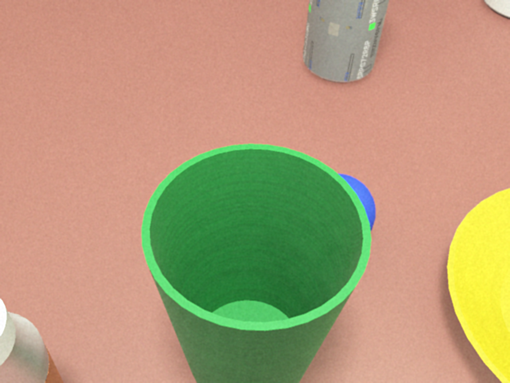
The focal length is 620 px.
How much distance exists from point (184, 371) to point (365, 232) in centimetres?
12.8

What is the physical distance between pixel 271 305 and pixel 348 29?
19.3 cm

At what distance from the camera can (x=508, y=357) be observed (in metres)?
0.302

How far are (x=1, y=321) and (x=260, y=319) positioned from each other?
0.140 meters

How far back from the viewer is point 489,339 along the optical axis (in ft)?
0.996

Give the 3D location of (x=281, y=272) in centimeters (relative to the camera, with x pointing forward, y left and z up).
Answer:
(30.3, -1.3, -4.0)

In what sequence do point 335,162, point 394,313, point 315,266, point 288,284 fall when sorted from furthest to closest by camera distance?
point 335,162, point 394,313, point 288,284, point 315,266

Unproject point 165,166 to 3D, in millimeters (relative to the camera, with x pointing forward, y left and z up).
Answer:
(388, 56, 16)

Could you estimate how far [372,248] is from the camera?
0.354 meters

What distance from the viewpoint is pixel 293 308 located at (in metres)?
0.311

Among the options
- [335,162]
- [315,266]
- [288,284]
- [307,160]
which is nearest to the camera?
[307,160]

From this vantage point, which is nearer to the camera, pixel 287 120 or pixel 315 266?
pixel 315 266

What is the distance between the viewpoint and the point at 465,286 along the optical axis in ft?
1.045

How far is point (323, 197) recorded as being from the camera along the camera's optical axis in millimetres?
257

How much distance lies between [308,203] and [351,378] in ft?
0.323

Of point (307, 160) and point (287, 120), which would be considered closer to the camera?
point (307, 160)

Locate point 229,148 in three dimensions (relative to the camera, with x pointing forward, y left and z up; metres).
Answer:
(0.255, 0.011, 0.018)

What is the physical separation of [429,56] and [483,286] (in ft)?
0.686

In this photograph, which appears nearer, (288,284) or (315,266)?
(315,266)

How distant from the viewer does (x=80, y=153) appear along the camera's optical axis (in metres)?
0.392

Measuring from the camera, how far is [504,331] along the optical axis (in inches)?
12.51

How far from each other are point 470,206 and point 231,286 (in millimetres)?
162

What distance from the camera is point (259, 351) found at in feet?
0.724
